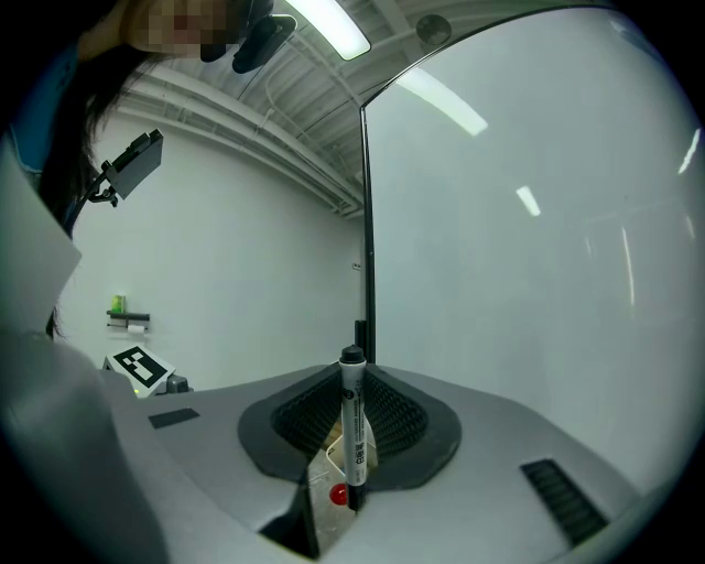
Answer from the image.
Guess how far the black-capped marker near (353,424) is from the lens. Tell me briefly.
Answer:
The depth at the black-capped marker near (353,424) is 0.10 m.
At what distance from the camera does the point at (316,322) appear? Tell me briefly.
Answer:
The depth at the point at (316,322) is 1.85 m.
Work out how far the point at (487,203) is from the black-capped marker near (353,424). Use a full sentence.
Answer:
The distance of the point at (487,203) from the black-capped marker near (353,424) is about 0.25 m.
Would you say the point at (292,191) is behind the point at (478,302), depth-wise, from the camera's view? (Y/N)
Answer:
Y.
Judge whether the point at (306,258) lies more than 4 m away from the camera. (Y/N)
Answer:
N.
